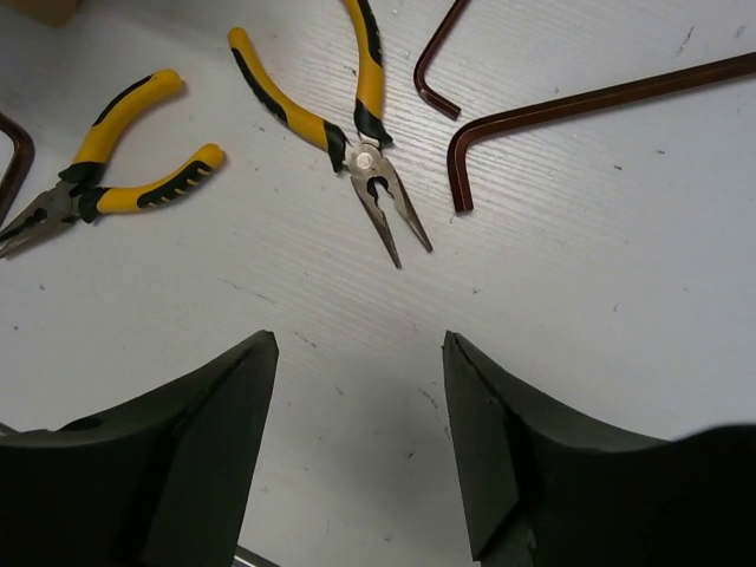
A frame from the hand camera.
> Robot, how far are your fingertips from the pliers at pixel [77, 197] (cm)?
22.8 cm
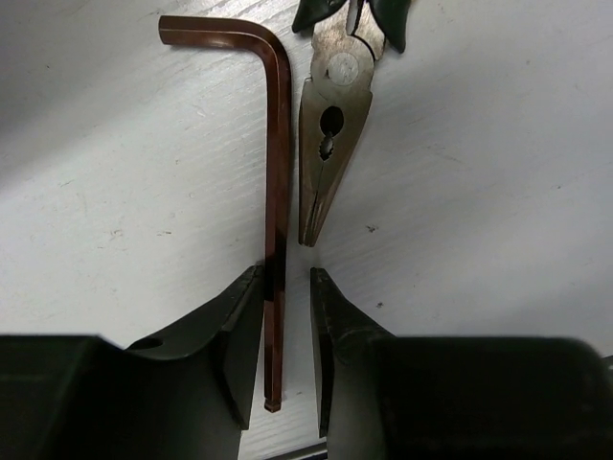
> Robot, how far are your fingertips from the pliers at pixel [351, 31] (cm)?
8.8 cm
